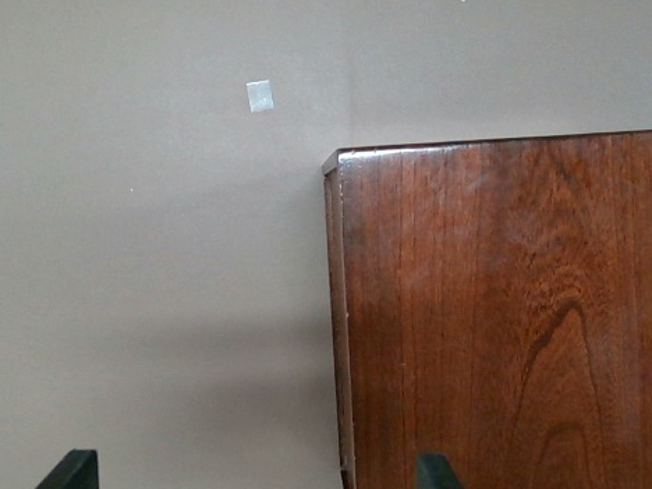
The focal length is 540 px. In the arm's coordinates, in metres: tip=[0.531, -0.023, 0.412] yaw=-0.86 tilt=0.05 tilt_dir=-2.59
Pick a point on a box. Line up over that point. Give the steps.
Box: at (525, 339)
Where the gripper would land: (286, 263)
Gap right in the picture ≈ 0.171 m
Gap up in the picture ≈ -0.026 m
Picture right, in the arm's axes = (cos(yaw), sin(yaw)) = (cos(-0.86), sin(-0.86)) = (0.652, -0.758)
Picture up, in the arm's axes = (-sin(yaw), cos(yaw)) = (0.758, 0.652)
Move = gap right × picture right + gap up × picture up = 0.171 × (0.652, -0.758) + (-0.026) × (0.758, 0.652) = (0.092, -0.147) m
Goal = tip + move = (0.531, -0.023) + (0.092, -0.147) = (0.623, -0.170) m
Distance to move = √(0.092² + (-0.147)²) = 0.173 m
Lined up to begin with (within 0.02 m)? 0.173 ≥ 0.02, so no
